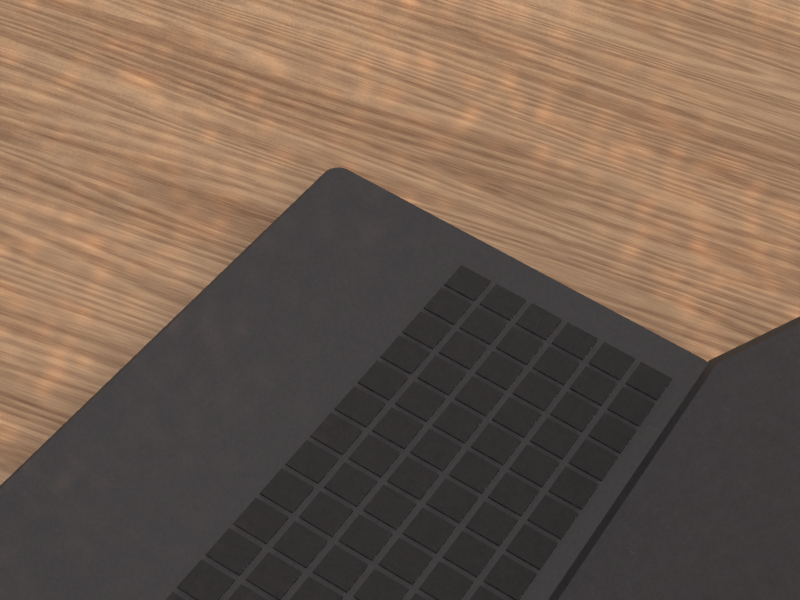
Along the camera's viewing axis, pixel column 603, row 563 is 0.707 m out.
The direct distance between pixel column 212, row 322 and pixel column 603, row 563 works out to 0.206 m.
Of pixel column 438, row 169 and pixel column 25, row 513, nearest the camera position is pixel column 25, row 513.
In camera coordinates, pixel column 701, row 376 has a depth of 0.816 m.
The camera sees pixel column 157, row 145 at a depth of 0.884 m.
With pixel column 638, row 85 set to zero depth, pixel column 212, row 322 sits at -0.185 m.
